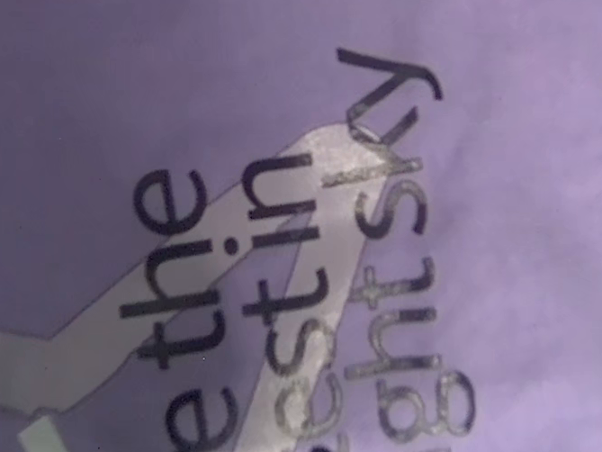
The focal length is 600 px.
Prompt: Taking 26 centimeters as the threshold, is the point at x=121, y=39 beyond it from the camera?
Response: no

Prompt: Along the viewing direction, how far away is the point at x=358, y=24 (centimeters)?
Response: I'd say 11.5 centimeters.

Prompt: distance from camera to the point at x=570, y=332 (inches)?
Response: Depth: 5.2 inches.

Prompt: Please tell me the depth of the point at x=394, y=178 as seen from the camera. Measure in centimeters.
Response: Approximately 12.2 centimeters.

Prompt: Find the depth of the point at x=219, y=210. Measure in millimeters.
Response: Depth: 117 millimeters.

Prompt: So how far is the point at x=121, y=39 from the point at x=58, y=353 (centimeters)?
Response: Best guess: 5.8 centimeters.

